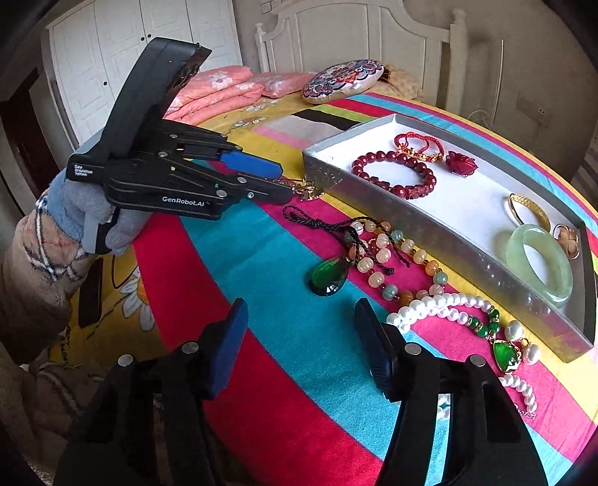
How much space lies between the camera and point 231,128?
0.792 m

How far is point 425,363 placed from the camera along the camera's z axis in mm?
64

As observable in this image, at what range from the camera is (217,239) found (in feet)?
0.578

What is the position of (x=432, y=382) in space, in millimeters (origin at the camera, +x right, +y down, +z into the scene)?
(42, 43, 55)

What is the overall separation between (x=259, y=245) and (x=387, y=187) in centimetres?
11.2

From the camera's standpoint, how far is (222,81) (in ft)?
2.972

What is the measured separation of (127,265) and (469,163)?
0.582 meters

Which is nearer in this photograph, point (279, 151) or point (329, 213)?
point (329, 213)

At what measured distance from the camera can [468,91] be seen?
63.8 cm

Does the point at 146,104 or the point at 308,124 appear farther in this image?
the point at 308,124

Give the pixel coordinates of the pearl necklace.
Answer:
(441,310)

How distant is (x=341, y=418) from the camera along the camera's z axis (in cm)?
8.9

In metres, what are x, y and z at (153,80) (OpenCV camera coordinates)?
(-0.076, -0.086, 0.077)

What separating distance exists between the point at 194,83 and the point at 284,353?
126.4 cm

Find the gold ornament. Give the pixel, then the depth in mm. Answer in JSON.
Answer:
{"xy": [308, 191], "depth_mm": 193}

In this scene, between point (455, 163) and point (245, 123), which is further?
point (245, 123)

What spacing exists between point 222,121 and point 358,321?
1.057 m

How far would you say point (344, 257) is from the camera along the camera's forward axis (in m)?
0.147

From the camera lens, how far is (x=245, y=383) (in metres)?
0.105
